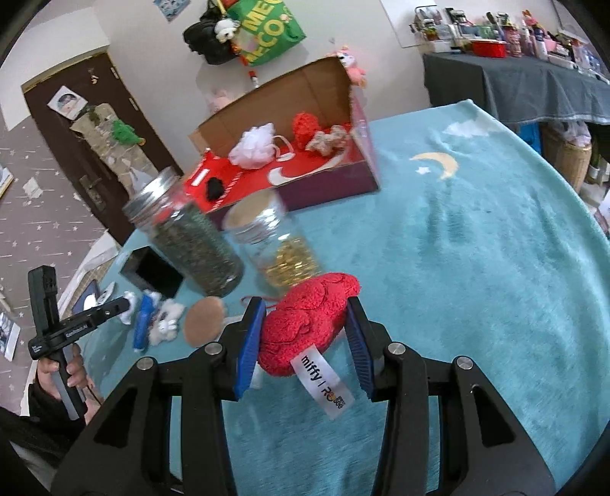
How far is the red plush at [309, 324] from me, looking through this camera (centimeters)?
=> 9.7 cm
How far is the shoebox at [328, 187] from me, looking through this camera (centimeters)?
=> 23.1 cm
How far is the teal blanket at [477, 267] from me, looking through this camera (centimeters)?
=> 12.5 cm
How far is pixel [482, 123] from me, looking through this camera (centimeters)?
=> 22.8 cm
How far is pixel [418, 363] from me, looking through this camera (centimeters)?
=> 6.6 cm
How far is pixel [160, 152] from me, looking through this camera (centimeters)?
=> 146.6 cm
